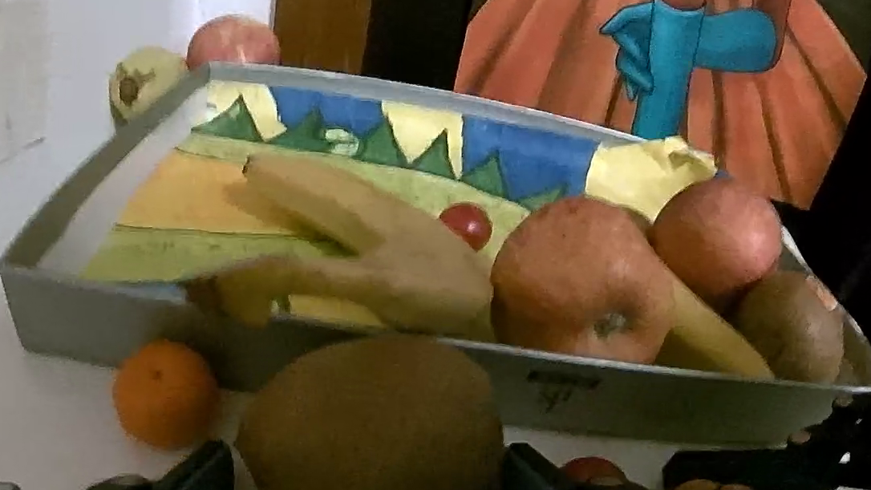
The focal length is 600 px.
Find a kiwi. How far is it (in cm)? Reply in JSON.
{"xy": [371, 446], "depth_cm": 12.7}
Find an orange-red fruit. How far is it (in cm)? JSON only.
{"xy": [715, 232], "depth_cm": 22.0}
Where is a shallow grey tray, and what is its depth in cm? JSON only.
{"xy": [95, 322], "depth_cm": 17.1}
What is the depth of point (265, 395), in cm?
14.2
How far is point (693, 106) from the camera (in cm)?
63.8
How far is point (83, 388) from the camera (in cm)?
17.5
